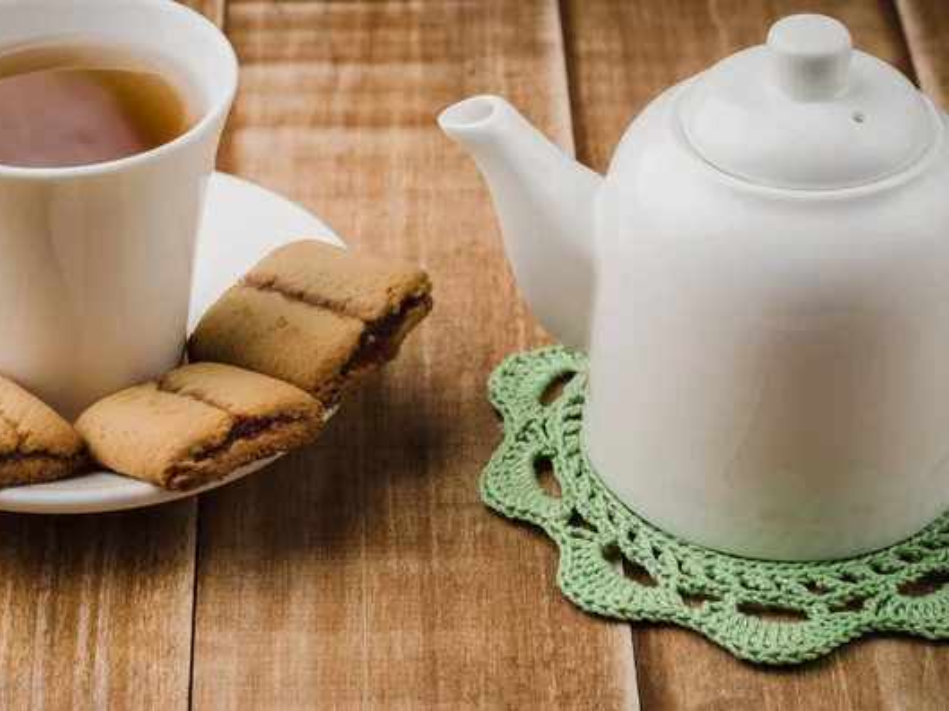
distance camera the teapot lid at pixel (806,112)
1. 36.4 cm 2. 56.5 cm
2. 56.5 cm
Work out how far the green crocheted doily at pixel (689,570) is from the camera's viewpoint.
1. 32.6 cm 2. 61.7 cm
2. 61.7 cm
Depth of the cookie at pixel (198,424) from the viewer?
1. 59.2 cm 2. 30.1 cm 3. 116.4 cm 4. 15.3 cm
1. 59.2 cm
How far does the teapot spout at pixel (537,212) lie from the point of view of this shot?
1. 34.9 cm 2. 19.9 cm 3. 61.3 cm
3. 61.3 cm
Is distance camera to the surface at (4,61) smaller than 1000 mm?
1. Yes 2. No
1. Yes
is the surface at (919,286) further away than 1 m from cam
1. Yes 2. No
2. No
